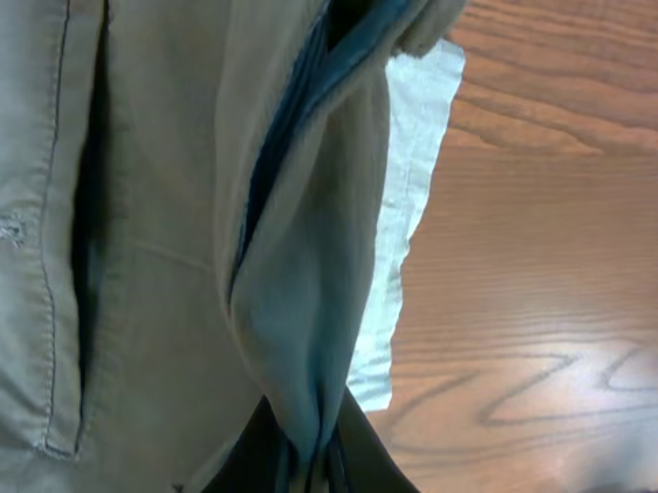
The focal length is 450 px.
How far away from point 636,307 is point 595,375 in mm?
75

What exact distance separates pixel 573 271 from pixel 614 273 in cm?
5.1

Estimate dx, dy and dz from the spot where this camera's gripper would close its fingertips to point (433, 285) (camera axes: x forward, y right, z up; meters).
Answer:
(0.234, 0.082, 0.005)

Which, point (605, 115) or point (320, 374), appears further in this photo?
point (605, 115)

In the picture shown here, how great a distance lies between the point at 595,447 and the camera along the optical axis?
465mm

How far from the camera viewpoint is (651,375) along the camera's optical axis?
46.6cm

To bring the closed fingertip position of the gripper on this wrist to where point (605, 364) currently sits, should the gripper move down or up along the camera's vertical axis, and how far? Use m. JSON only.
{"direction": "down", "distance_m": 0.079}

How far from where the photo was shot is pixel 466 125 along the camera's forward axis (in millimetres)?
301

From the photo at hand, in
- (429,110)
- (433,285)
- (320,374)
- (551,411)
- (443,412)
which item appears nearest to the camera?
(320,374)

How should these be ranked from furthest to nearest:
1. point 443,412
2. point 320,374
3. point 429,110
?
point 443,412
point 429,110
point 320,374

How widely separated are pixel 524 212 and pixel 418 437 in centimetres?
19.8

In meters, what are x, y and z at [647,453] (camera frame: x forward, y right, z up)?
(0.506, 0.353, -0.231)

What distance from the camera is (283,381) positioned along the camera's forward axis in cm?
8.4

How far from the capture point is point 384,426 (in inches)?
13.78

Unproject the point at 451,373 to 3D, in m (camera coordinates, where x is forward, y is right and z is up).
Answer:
(0.361, 0.098, -0.102)

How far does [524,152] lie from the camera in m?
0.33

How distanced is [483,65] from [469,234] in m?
0.12

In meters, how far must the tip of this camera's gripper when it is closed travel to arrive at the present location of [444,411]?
0.31

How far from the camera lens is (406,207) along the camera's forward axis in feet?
0.96

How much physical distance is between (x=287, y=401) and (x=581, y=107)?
0.34 metres

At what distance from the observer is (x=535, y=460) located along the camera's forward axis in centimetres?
43.2

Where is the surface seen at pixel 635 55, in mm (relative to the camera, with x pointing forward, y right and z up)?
(340, 228, 142)

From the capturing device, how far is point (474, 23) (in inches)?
11.13

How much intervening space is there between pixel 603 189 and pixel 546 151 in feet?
0.24

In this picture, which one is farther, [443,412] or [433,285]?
[443,412]

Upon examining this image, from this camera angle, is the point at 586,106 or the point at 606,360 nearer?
the point at 586,106

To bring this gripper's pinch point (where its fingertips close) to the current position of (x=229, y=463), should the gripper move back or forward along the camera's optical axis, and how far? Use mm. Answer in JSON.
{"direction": "back", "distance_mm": 33}
